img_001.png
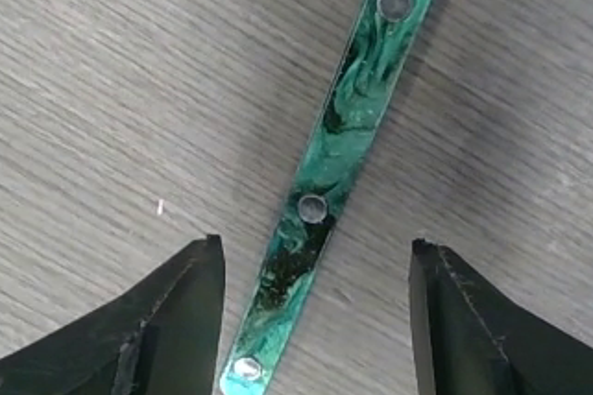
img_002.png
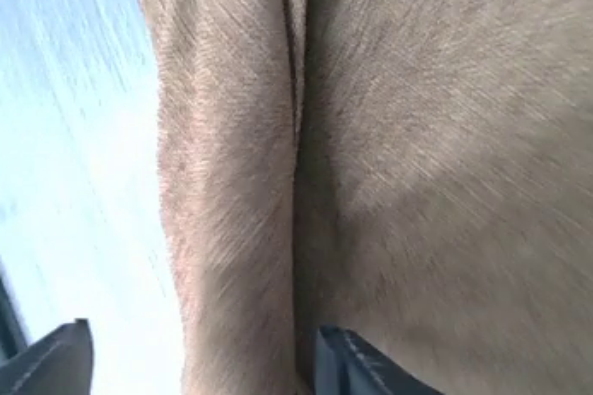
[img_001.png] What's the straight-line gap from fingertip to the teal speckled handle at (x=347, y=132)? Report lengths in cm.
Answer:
Roughly 2.8 cm.
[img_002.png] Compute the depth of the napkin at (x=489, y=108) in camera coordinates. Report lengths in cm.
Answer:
Roughly 12.5 cm.
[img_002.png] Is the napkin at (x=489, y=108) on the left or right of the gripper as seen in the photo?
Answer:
Right.
